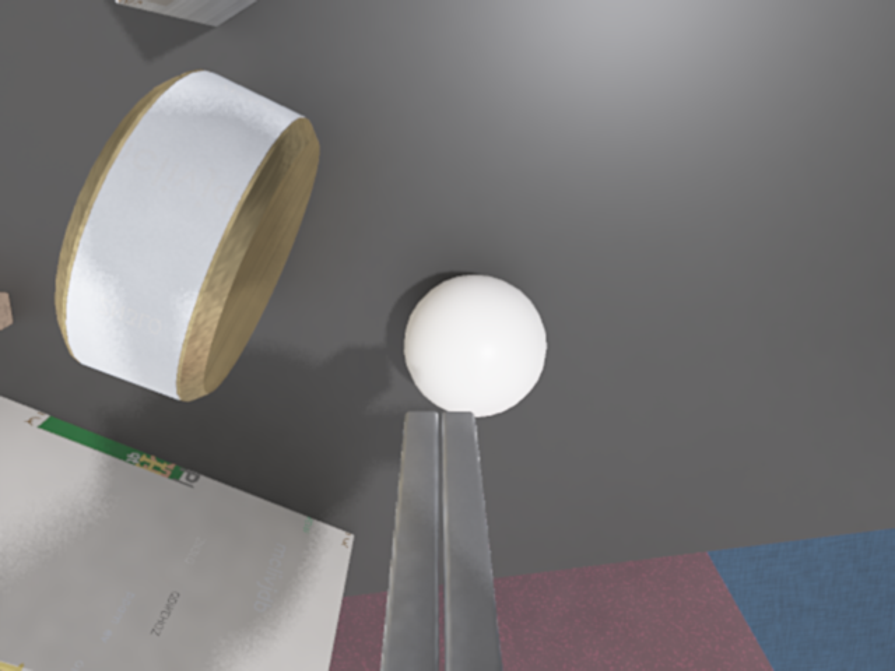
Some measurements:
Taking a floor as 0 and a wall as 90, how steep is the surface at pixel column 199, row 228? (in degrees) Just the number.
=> 25
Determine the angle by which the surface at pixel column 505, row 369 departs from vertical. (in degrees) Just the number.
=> 68
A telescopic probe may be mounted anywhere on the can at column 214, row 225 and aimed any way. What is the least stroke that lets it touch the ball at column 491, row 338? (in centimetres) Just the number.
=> 4.6
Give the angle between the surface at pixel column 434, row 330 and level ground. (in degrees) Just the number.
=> 51
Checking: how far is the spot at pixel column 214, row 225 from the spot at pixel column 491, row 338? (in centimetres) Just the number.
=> 8.4
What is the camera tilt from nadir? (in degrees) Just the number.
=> 24
